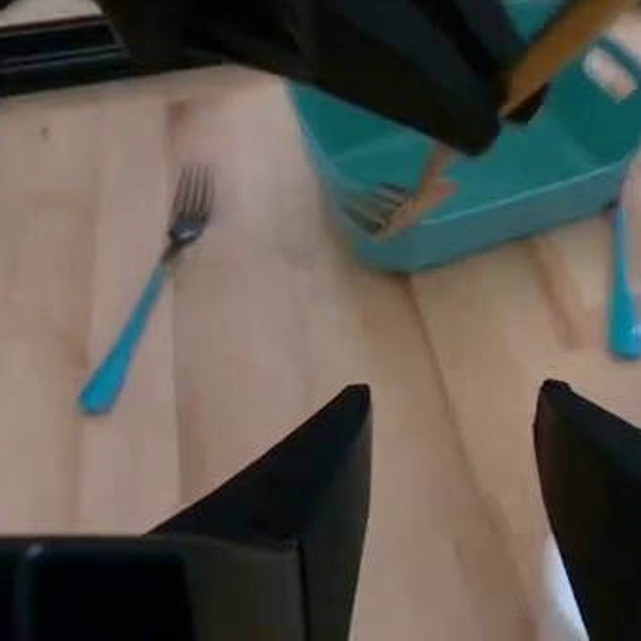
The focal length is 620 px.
After a left-right mirror of this image, would the part of the teal tray at (x=561, y=154) sit in the right or left half?
left
If a tool sits on the right side of the blue fork at (x=146, y=307) in the camera's view and pushes it sideways, will the blue fork at (x=146, y=307) move away from the gripper?
yes
